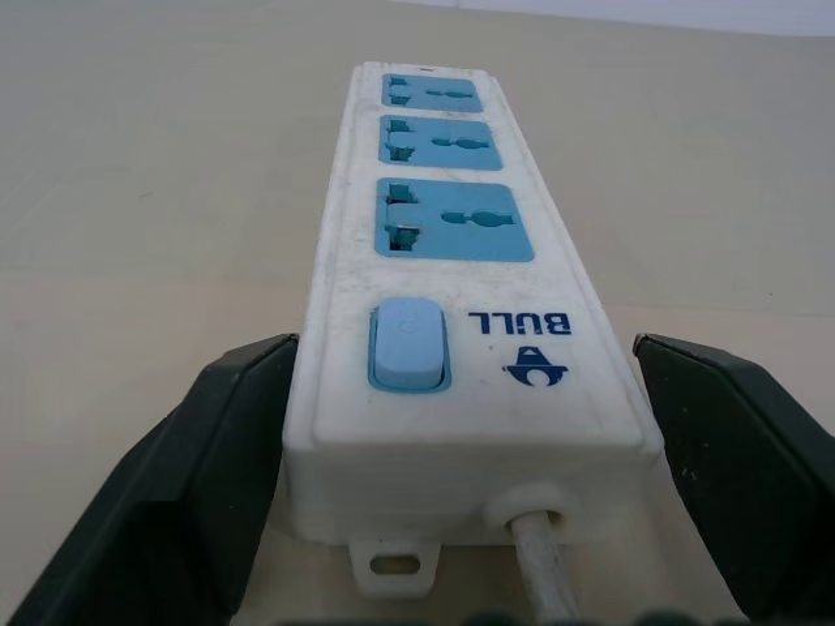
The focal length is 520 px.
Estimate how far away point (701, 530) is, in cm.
8.0
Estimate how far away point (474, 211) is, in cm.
11.4
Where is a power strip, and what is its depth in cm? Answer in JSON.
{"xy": [450, 261], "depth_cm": 10.0}
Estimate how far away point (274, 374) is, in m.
0.09
